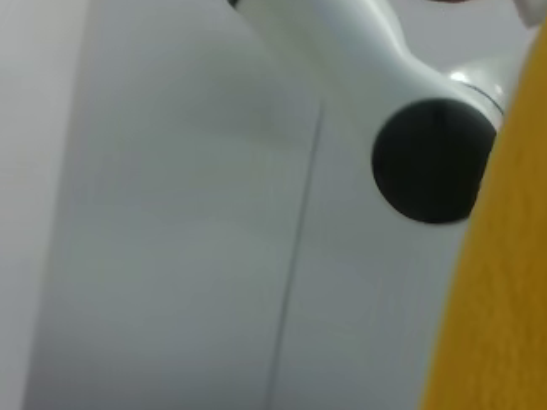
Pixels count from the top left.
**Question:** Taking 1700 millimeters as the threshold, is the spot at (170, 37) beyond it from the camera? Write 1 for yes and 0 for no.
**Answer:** 0

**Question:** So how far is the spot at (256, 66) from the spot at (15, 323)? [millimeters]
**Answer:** Around 646 millimeters, point to point.

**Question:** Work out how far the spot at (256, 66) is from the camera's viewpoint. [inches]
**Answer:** About 52.1 inches.

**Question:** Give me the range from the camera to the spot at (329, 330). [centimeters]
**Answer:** Roughly 135.6 centimeters from the viewpoint.

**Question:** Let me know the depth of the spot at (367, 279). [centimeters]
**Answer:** Looks like 137.4 centimeters.

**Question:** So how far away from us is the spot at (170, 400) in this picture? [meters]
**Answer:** It's about 1.271 meters away.

